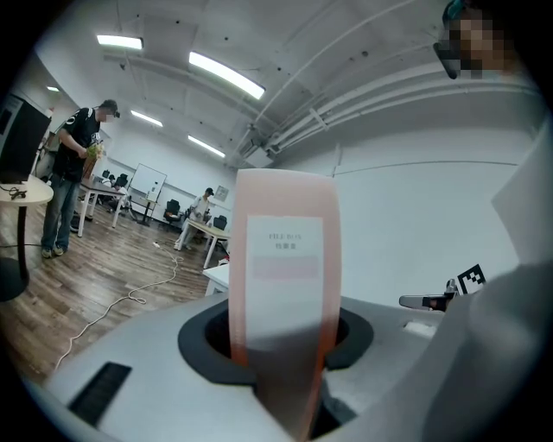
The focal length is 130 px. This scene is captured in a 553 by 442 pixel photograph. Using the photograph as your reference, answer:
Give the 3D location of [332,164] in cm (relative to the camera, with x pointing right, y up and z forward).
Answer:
(84.5, 86.6, 178.4)

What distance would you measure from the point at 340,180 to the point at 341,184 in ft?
0.22

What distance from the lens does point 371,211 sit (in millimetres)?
1092

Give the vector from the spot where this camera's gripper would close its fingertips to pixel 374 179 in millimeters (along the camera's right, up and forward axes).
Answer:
(1029, 506, 1041)

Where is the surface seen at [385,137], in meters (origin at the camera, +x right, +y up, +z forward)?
(1.334, 1.027, 1.145)

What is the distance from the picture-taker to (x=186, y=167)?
4.26 meters

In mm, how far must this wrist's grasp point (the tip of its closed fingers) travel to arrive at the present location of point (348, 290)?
1245

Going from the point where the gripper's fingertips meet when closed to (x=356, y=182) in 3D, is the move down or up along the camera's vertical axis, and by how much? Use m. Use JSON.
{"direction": "up", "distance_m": 0.507}

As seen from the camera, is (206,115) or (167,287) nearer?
(167,287)

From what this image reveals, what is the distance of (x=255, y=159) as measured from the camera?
11.150ft

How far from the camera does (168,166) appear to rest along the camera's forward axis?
389.4 cm

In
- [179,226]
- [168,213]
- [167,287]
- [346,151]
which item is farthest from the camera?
[179,226]

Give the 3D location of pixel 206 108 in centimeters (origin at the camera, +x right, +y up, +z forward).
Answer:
(-184.2, 301.4, 256.3)

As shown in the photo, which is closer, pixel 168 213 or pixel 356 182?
pixel 356 182

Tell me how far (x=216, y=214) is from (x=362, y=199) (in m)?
5.26

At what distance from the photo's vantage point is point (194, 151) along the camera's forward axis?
14.160 feet

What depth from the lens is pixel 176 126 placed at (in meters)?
3.33

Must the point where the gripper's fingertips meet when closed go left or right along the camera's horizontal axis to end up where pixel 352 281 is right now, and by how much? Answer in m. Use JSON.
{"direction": "right", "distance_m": 0.682}

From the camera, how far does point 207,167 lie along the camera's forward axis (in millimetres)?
4714

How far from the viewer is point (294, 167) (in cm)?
268.6

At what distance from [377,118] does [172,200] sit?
6058 millimetres

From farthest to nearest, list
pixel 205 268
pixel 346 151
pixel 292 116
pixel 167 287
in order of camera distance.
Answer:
pixel 205 268 > pixel 292 116 > pixel 346 151 > pixel 167 287

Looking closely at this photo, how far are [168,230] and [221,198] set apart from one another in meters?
2.38

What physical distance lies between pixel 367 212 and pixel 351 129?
4.920 feet

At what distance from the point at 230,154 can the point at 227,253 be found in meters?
3.53

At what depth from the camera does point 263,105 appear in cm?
235.6
